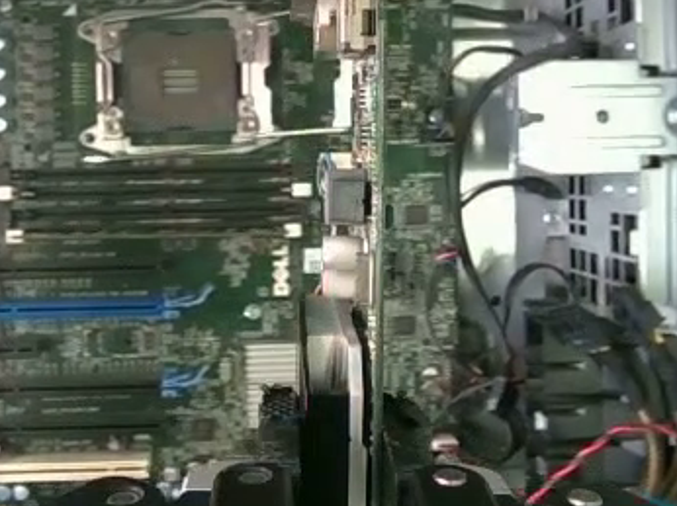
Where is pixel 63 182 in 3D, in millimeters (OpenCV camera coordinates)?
(-142, -36, 389)

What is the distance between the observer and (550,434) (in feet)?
1.148

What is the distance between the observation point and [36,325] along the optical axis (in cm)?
39.7

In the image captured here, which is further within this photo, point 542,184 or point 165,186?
point 542,184

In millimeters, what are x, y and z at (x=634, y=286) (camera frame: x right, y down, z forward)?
(127, 14, 337)

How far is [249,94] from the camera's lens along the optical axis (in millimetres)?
388

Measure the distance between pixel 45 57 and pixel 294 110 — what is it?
0.131 m

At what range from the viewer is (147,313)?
1.305 feet

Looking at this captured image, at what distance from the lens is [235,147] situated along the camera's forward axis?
1.284 ft

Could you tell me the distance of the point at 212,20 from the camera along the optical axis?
38.7 cm

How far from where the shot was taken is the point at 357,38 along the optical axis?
145mm

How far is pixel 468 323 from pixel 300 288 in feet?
0.301

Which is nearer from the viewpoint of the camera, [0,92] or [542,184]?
[0,92]

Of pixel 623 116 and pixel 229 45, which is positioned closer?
pixel 623 116

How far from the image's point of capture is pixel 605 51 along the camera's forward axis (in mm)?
363

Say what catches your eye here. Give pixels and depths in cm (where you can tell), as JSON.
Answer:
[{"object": "motherboard", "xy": [149, 198], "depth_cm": 39.4}, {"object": "gpu", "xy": [357, 198]}]

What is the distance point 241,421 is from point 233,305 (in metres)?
0.061

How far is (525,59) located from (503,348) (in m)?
0.145
